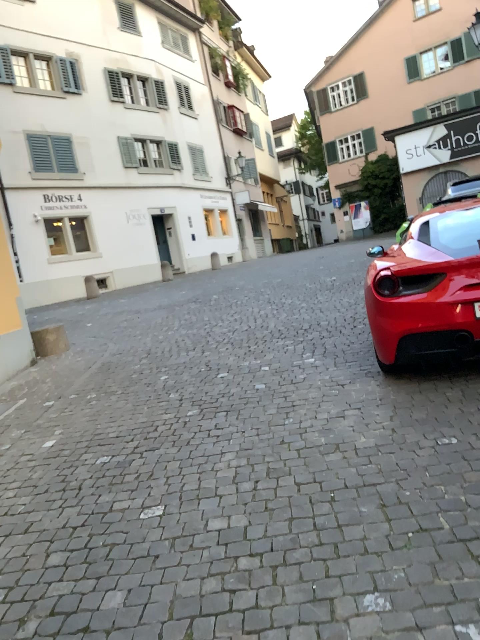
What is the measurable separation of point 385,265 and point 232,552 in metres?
2.43

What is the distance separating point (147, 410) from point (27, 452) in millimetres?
1018

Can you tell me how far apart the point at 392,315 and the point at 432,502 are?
5.14ft

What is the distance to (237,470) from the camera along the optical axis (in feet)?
10.2

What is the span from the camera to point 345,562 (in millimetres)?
2125

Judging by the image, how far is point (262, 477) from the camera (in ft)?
9.73

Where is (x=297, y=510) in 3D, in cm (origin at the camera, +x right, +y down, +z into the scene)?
(28, 95, 256)

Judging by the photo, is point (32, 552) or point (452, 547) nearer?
point (452, 547)

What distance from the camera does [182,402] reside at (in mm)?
4660

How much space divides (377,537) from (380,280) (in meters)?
2.10

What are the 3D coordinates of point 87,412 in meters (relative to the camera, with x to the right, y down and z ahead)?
(-1.37, 0.90, 4.84)

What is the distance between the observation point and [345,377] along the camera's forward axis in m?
4.39

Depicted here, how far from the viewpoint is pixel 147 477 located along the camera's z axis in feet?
10.6

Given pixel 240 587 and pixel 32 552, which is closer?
pixel 240 587

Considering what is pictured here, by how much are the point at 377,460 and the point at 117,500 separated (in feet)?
4.80

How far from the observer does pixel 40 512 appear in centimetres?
303

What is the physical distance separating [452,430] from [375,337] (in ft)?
3.57

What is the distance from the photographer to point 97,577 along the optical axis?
233 cm

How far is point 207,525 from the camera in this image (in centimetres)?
258

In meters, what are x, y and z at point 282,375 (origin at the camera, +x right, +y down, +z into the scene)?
(0.39, 0.56, 4.81)
